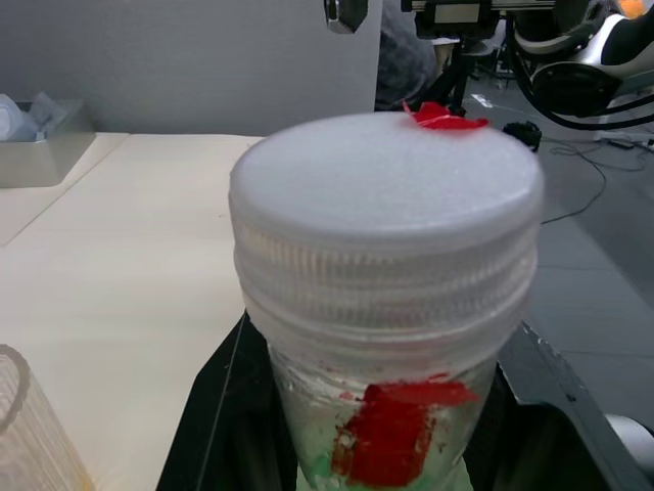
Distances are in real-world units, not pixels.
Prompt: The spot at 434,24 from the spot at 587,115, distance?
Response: 0.223 metres

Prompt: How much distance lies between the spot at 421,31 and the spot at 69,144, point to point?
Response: 0.481 metres

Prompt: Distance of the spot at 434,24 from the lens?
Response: 0.193 metres

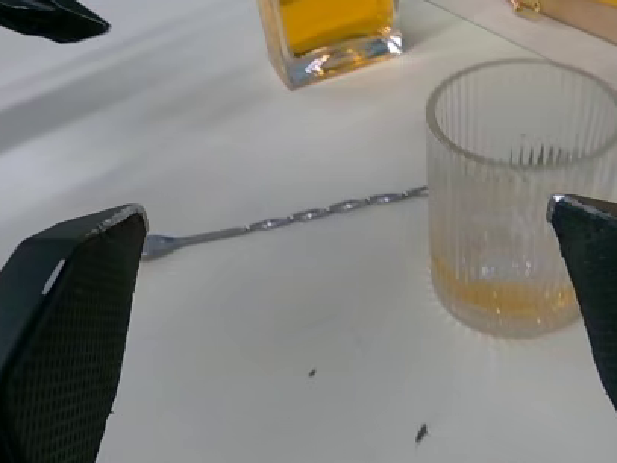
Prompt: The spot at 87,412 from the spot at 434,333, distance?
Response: 0.207 metres

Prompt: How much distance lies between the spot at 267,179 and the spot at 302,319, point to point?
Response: 0.103 metres

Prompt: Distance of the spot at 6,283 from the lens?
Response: 0.068 metres

